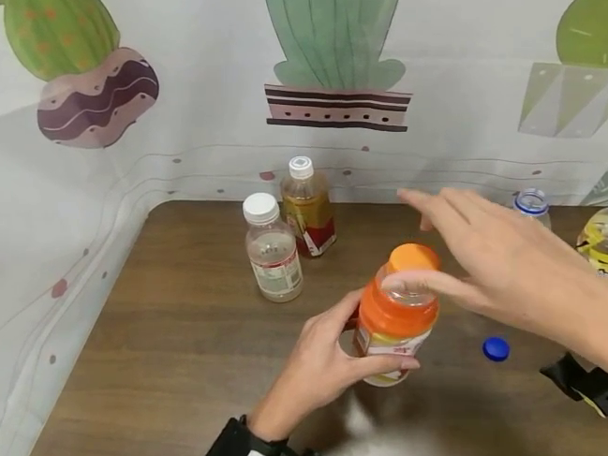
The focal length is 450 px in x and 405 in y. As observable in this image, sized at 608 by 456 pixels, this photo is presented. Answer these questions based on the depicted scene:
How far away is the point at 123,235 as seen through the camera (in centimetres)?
70.7

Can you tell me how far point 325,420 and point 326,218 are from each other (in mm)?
281

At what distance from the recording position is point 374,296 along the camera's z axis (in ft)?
1.26

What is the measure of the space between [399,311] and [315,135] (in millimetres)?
340

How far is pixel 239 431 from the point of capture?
39.6 centimetres

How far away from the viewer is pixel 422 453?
19.87 inches

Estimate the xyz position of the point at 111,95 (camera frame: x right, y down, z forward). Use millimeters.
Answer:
(-239, -184, 555)

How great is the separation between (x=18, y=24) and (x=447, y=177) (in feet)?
1.91

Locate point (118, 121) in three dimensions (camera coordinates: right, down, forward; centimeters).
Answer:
(-24.7, -15.8, 59.8)

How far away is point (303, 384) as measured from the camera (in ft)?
1.34

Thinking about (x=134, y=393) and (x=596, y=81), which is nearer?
(x=596, y=81)

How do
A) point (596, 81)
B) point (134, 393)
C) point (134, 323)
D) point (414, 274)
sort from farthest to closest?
point (134, 323), point (134, 393), point (596, 81), point (414, 274)

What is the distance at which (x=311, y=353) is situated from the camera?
415 millimetres

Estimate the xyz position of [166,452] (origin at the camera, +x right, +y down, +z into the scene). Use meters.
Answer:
(-0.151, 0.275, 0.526)

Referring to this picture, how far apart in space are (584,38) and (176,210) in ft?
2.10

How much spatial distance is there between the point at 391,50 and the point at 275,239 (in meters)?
0.29

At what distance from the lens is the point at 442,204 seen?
31.8 cm

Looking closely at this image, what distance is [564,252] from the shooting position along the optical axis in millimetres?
281

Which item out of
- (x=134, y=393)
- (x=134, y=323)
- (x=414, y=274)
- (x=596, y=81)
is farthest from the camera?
(x=134, y=323)

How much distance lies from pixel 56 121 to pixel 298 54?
0.30 metres

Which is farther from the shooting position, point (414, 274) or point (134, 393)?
point (134, 393)

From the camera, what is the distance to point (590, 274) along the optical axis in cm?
26.9
